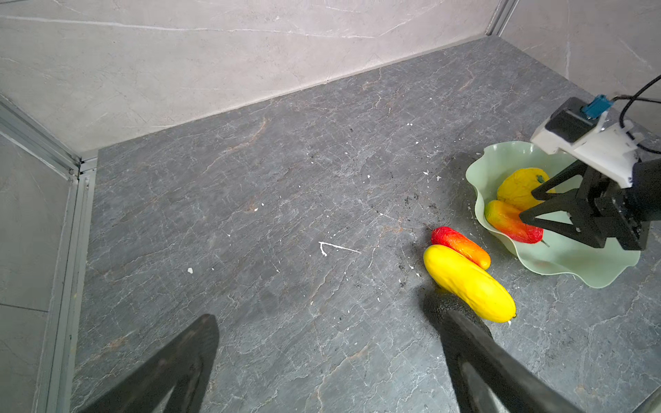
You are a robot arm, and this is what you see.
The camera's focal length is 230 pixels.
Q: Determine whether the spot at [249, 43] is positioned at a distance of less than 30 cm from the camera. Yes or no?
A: no
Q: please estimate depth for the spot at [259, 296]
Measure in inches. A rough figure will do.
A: It's about 13 in away.
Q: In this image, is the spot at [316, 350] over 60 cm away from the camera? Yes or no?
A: no
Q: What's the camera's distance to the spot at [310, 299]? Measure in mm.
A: 335 mm from the camera.
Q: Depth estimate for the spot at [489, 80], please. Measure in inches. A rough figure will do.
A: I'd estimate 24 in.
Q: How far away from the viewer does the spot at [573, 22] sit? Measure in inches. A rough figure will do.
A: Estimated at 22 in.
